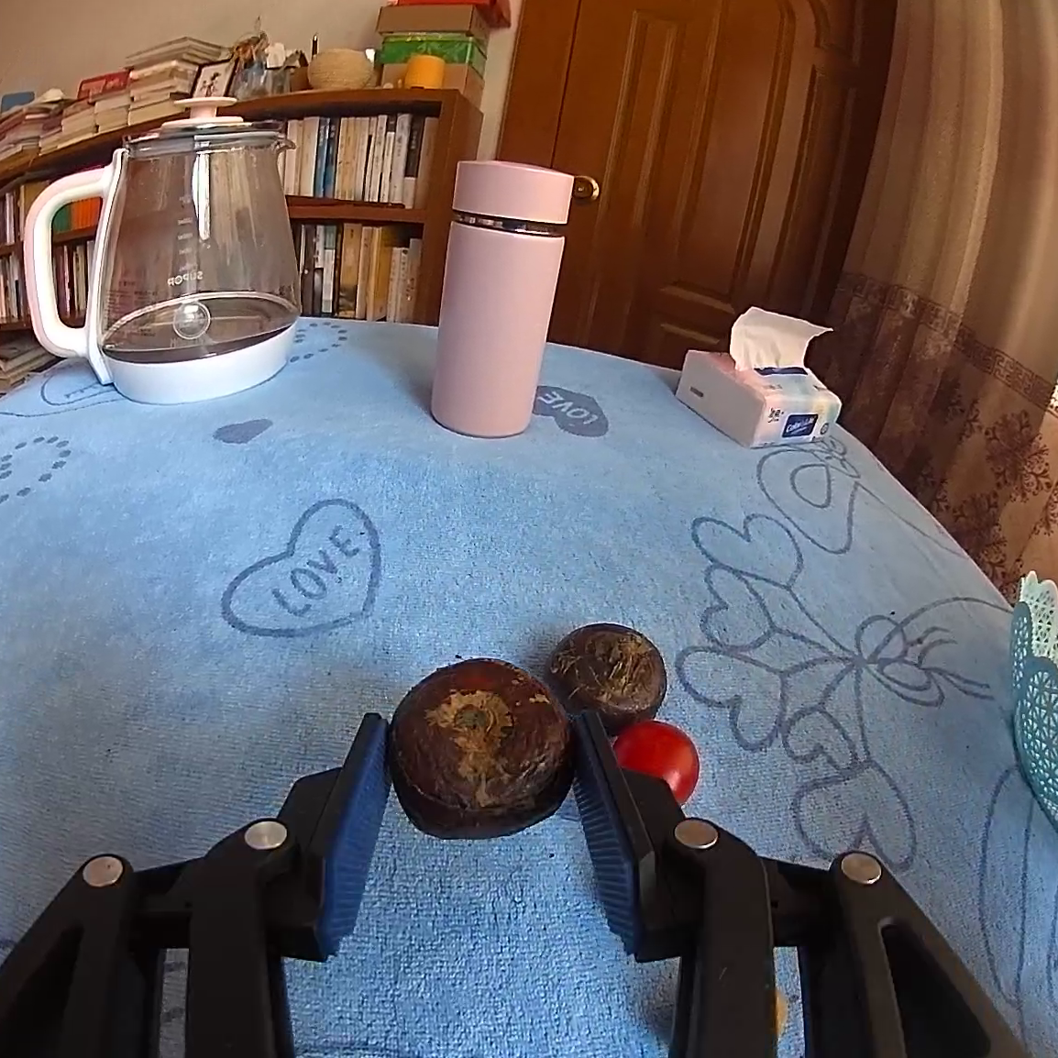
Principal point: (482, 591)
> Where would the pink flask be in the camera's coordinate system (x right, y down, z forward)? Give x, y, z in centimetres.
(1.2, -16.8, 25.7)
